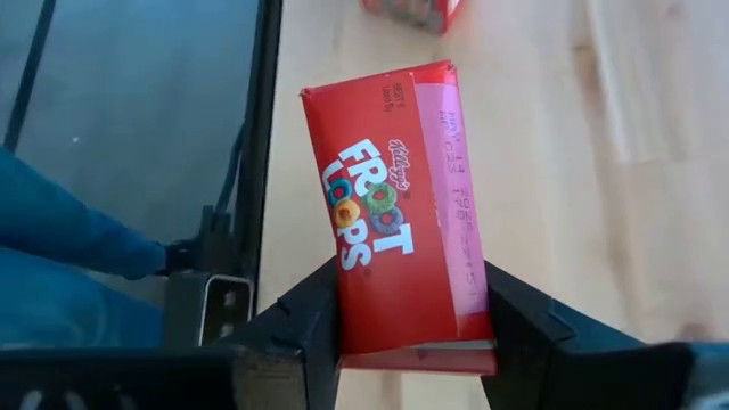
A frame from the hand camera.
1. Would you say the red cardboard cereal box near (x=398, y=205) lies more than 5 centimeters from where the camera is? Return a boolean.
True
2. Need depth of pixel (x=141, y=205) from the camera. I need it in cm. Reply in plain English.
It's 116.9 centimeters away.
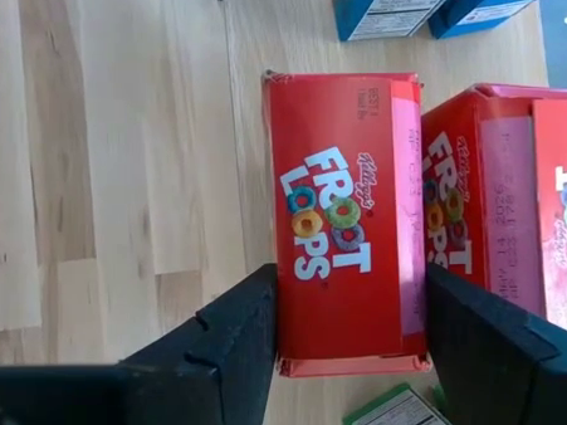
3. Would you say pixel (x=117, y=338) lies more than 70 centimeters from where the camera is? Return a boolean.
False
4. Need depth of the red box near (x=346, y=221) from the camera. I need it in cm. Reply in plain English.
It's 9.0 centimeters away.
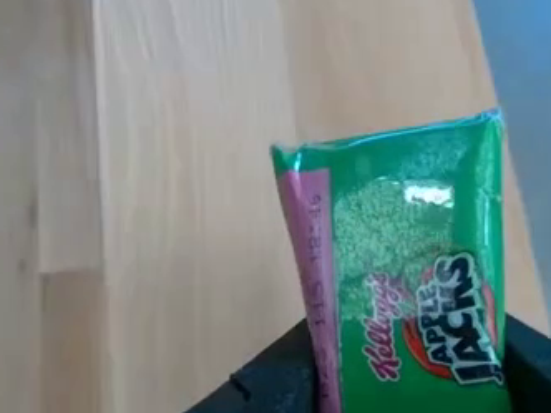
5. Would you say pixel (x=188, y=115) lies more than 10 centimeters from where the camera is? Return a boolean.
True
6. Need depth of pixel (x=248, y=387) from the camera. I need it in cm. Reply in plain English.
It's 7.2 centimeters away.
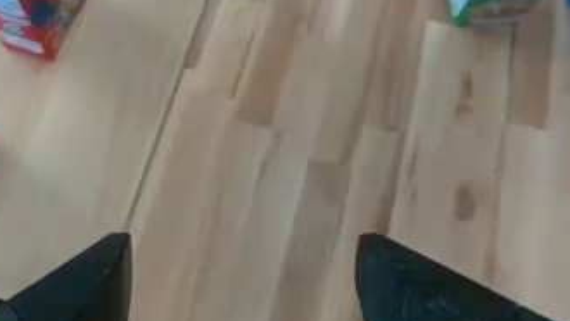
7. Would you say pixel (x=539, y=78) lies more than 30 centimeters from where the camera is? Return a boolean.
True
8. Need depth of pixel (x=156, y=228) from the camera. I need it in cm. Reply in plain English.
It's 51.8 centimeters away.
